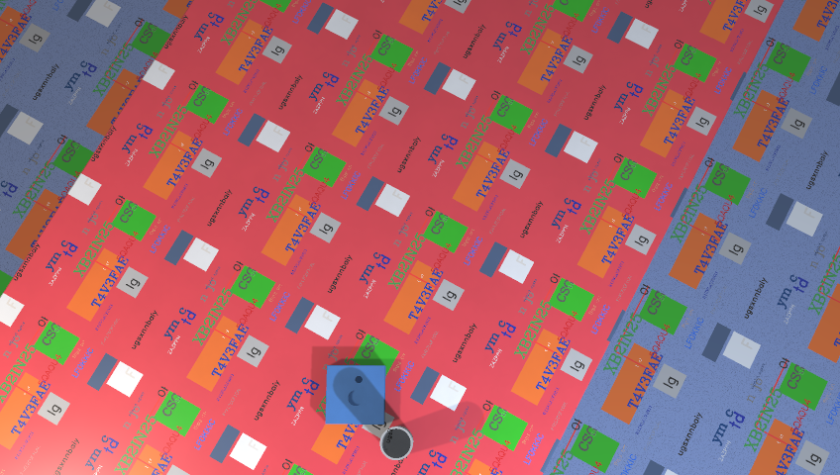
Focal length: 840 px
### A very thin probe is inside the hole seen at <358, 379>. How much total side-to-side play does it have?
roughly 0.9cm

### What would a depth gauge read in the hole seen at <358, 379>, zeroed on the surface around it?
roughly 1.0cm

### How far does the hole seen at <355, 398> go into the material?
roughly 0.4cm

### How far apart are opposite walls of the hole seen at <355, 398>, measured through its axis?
roughly 1.8cm

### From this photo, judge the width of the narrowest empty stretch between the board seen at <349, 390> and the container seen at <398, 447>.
roughly 0.8cm

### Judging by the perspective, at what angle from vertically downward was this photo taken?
roughly 11°

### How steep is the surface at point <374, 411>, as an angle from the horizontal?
roughly 0°

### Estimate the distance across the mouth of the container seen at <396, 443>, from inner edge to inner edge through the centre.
roughly 3.2cm

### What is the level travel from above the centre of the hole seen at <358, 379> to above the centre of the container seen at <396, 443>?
roughly 8.5cm

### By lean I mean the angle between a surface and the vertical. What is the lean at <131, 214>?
roughly 90°

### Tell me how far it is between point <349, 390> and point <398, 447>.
roughly 8.8cm

